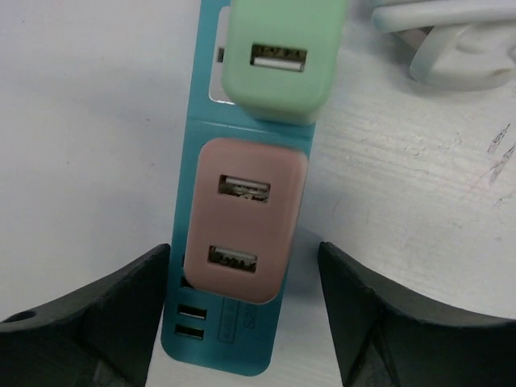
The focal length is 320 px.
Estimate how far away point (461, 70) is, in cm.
11.0
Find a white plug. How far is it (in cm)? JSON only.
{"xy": [463, 39], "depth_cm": 10.6}
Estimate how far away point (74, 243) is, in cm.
16.5
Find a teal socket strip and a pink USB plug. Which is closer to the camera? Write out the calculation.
Teal socket strip: at (212, 330), depth ≈ 13.1 cm
Pink USB plug: at (250, 183), depth ≈ 7.5 cm
Comparison: 7.5 < 13.1
Answer: pink USB plug
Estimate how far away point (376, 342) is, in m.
0.08
